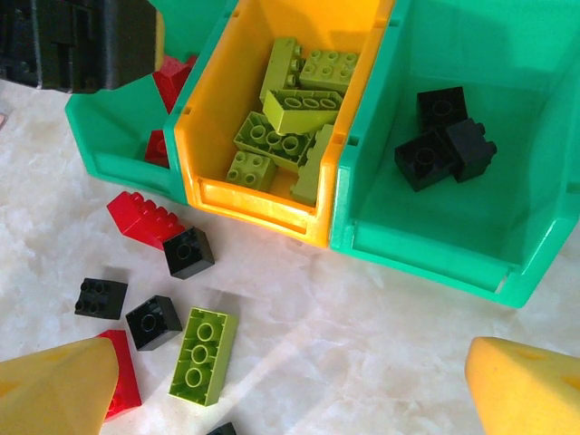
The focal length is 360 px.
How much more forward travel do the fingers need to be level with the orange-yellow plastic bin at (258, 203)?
about 16.9 centimeters
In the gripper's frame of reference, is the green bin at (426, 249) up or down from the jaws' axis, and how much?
3.7 centimeters down
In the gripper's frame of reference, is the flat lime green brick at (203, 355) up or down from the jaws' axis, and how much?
13.4 centimeters down
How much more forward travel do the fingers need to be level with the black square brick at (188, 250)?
about 18.0 centimeters
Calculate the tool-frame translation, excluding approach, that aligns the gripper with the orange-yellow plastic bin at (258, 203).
2.3 centimeters left, then 2.8 centimeters down
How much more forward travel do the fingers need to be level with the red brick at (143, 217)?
about 17.0 centimeters
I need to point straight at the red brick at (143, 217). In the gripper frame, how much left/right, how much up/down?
10.8 centimeters left, then 4.0 centimeters down
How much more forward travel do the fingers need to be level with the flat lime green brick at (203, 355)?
about 12.7 centimeters
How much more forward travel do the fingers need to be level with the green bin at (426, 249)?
about 11.8 centimeters
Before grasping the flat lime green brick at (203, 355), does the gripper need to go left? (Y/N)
Y
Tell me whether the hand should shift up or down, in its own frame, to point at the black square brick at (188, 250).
down
